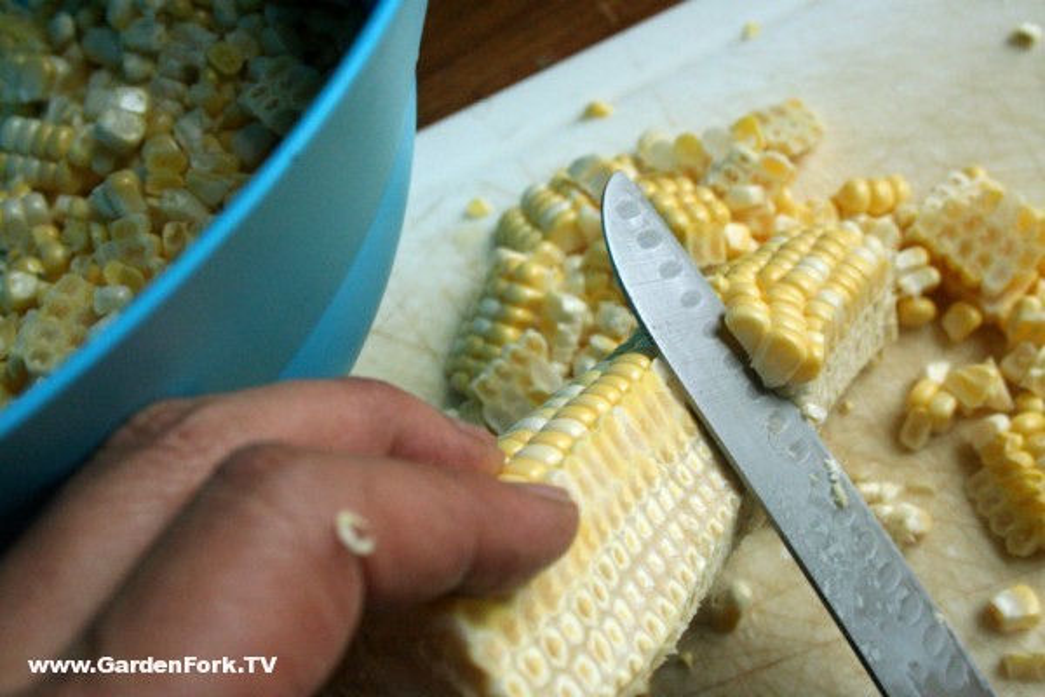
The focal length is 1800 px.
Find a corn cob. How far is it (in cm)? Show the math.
Position in the image: (634, 493)
Edges: (457, 692), (869, 237)
Apparent size = √((869 − 457)² + (692 − 237)²) = 614 px
Real size ≈ 13.0 cm
Distance = focal length × real size / apparent size = 1800 × 13.0 / 614 = 38.1 cm
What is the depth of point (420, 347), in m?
0.499
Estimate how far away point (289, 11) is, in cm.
43.8
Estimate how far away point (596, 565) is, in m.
0.369
